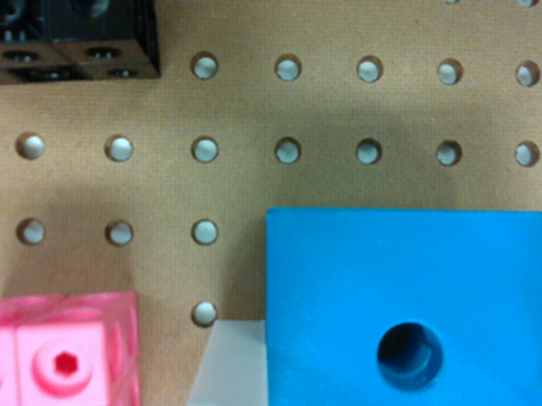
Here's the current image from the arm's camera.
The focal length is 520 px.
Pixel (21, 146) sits 154 mm from the camera.
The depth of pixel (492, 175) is 165 mm.
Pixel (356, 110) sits 161 mm from the camera.
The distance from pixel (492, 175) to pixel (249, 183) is 76 mm.
